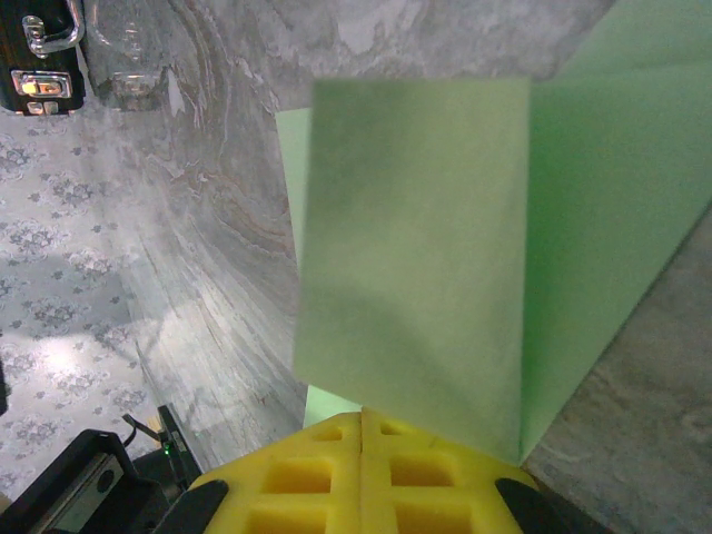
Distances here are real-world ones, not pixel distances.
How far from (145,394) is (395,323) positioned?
0.781 metres

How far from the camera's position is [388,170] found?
68mm

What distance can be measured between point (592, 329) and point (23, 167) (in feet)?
2.456

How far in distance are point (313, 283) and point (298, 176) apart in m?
0.026

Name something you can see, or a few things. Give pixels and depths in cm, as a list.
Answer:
- marbled table (199, 223): 18.8 cm
- green paper (411, 245): 6.7 cm

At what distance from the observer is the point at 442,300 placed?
0.213 feet

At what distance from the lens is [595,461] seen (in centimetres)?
5.5

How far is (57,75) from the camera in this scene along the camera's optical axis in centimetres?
36.5

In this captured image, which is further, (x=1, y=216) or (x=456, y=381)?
(x=1, y=216)

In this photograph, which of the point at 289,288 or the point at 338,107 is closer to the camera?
the point at 338,107

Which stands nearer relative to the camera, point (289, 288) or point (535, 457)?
point (535, 457)

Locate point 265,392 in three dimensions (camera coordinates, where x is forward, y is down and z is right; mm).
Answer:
(168, 48, -36)

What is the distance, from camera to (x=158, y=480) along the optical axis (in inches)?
17.24

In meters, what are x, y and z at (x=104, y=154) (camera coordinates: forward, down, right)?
(0.447, -0.118, -0.263)

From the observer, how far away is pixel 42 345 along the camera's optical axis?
0.632 meters

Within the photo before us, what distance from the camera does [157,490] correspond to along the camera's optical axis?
14.0 cm

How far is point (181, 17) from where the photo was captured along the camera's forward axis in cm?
14.4

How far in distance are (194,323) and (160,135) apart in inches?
4.23
